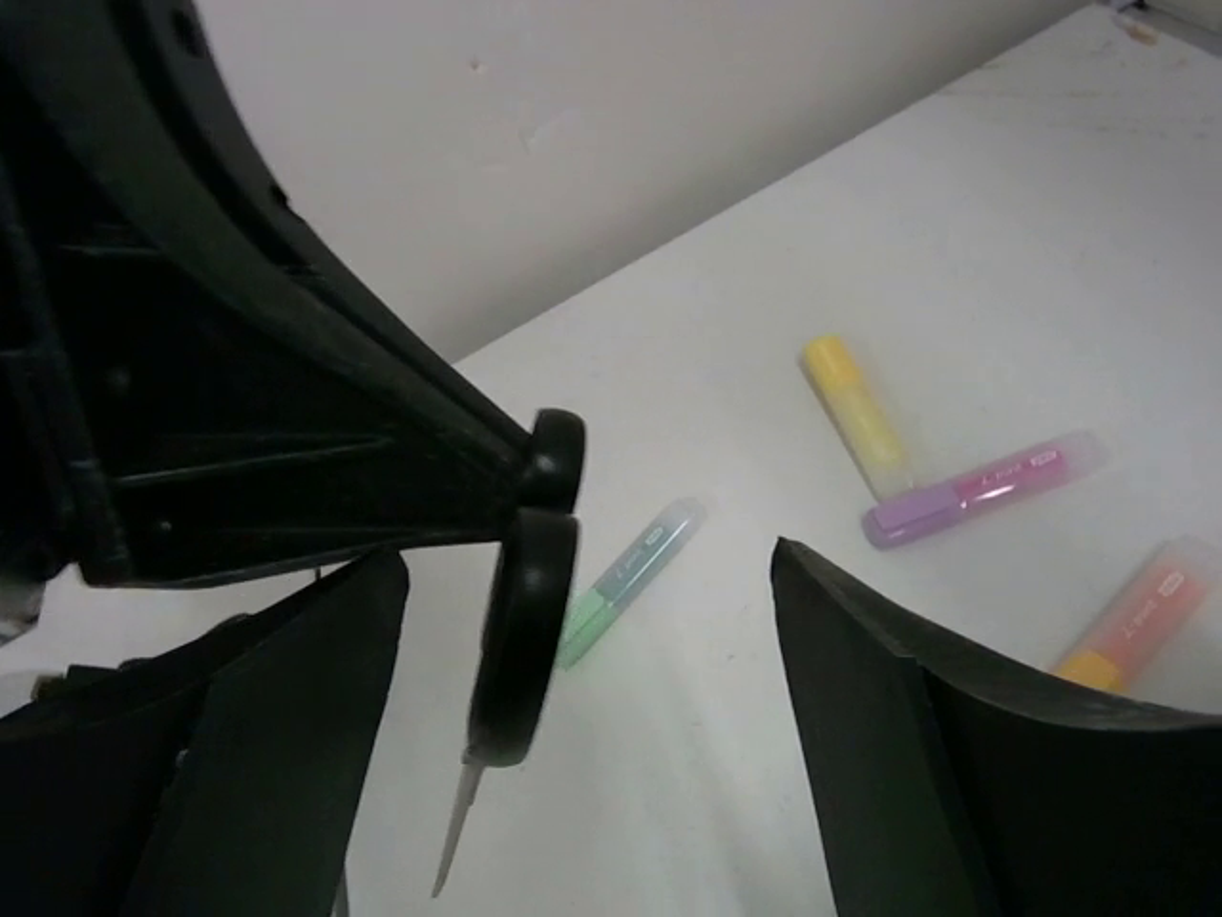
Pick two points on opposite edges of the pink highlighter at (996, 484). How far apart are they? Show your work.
Real size ≈ 12.2 cm
Edge pixels: (865, 533), (1100, 446)
Size in pixels = √((1100 - 865)² + (533 - 446)²) = 251 px
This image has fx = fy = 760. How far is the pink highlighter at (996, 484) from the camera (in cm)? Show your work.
Depth = focal length × real size / size in pixels = 760 × 12.2 / 251 = 36.9 cm
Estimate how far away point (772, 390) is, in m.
0.474
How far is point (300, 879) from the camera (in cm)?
9.9
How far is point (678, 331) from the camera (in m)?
0.534
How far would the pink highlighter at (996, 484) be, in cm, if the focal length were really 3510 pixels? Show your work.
Depth = focal length × real size / size in pixels = 3510 × 12.2 / 251 = 170.6 cm
